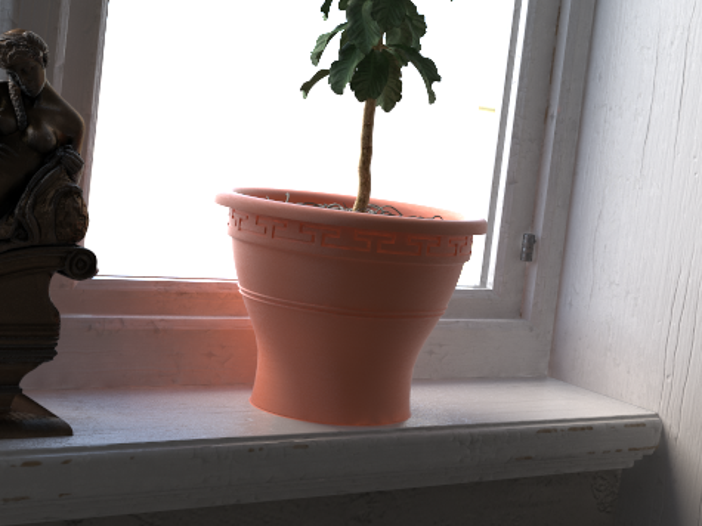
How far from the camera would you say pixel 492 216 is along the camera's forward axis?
1.62 m

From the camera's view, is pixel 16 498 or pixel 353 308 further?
pixel 353 308

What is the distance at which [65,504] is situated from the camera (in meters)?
1.12

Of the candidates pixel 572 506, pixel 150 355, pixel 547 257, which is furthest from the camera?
pixel 547 257

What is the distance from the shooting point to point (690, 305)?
4.68 ft

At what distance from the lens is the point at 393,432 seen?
127cm

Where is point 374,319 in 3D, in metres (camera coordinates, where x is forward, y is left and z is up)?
(1.23, -0.02, -0.05)

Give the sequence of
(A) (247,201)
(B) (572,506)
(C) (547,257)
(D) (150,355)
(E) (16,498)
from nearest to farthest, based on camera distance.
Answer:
(E) (16,498)
(A) (247,201)
(D) (150,355)
(B) (572,506)
(C) (547,257)

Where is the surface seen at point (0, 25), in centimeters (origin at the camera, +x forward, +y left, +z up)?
(122, 31, 21)

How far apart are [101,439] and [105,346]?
0.66 feet

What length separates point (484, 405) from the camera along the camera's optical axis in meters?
1.41

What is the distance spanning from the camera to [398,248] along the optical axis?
3.96 ft

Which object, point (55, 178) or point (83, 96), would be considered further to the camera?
point (83, 96)

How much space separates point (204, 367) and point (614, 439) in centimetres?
45

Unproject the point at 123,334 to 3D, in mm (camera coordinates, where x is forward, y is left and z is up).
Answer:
(1325, 219, -70)

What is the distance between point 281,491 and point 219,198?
0.28 m

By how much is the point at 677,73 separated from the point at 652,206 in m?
0.16

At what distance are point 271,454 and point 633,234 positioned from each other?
1.80 feet

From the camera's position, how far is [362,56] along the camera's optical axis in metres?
1.26

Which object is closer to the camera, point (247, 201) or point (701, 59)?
point (247, 201)

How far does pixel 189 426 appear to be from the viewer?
120 cm

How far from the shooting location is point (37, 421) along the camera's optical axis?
1.12 meters

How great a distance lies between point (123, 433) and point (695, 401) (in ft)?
2.05
